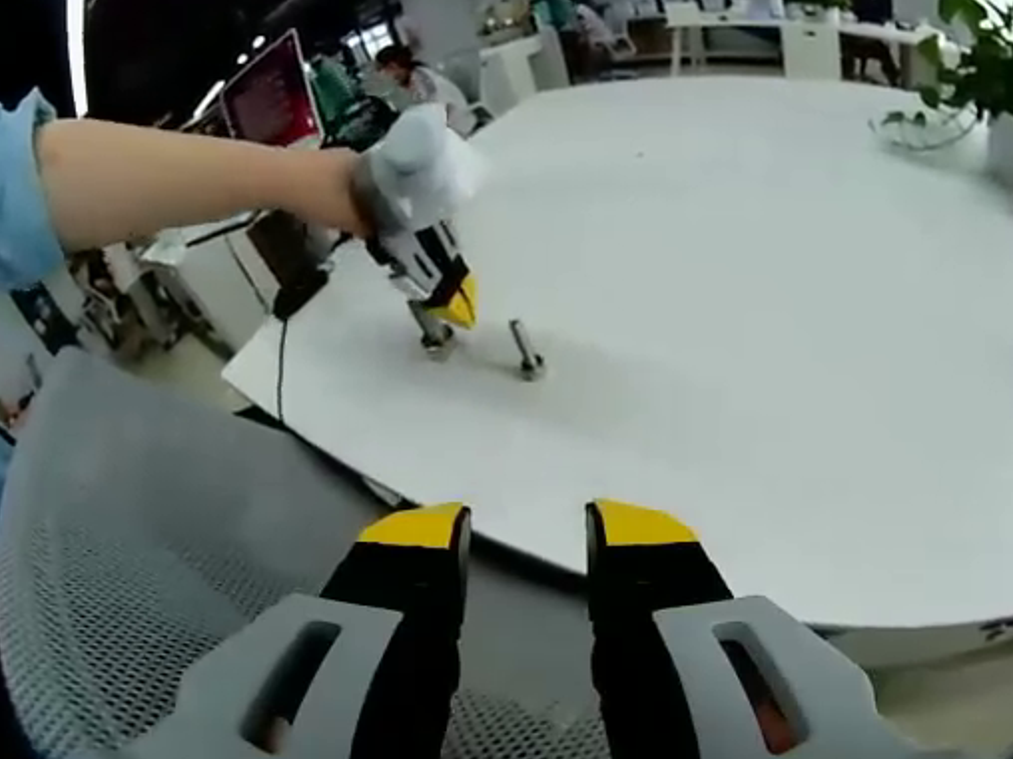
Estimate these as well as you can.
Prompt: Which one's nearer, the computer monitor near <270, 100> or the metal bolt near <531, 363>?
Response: The metal bolt

